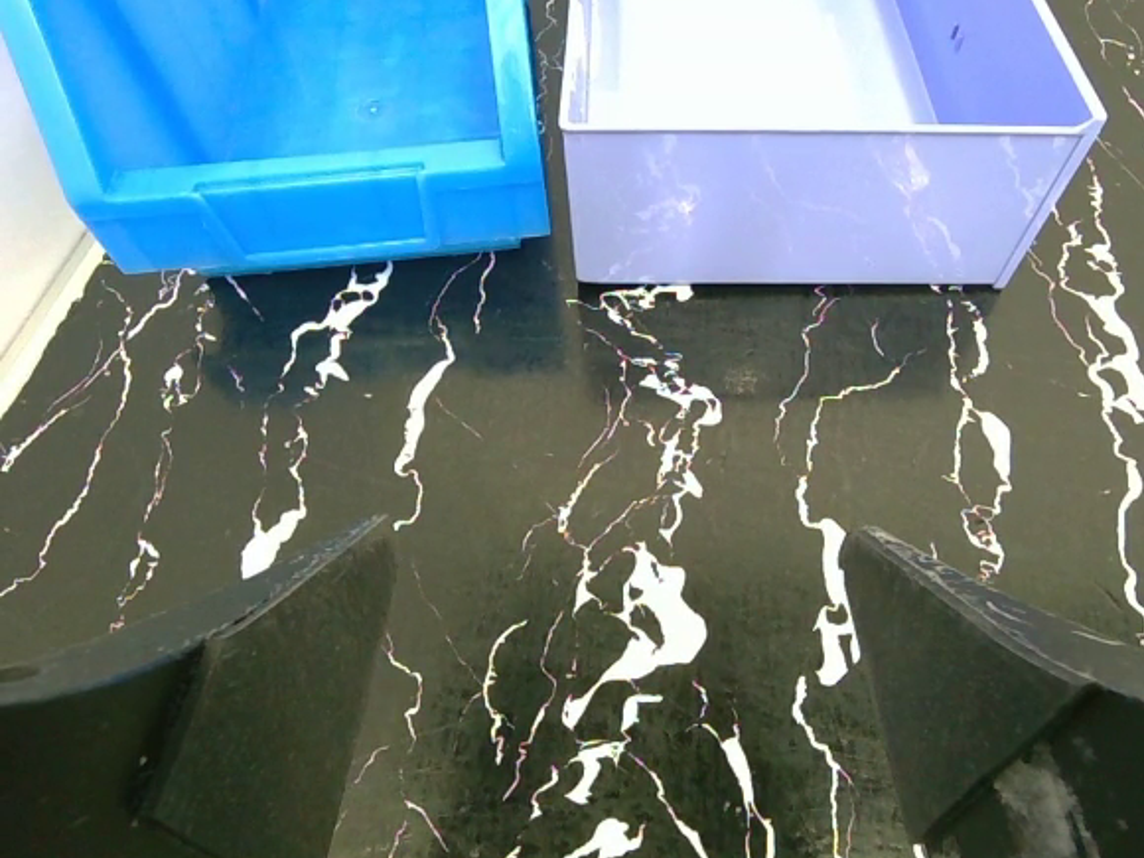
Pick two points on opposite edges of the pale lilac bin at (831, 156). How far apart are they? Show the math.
Real span ≈ 16.5 cm
Edge pixels: (561, 128), (1101, 128)
Span in the image = 1101 - 561 = 540 px
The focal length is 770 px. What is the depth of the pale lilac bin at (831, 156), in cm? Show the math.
Distance = focal length * real span / span in the image = 770 * 16.5 / 540 = 23.5 cm
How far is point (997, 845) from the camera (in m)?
0.08
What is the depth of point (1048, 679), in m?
0.07
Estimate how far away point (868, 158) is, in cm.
24.3
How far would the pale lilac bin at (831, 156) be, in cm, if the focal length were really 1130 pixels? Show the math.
Distance = focal length * real span / span in the image = 1130 * 16.5 / 540 = 34.5 cm
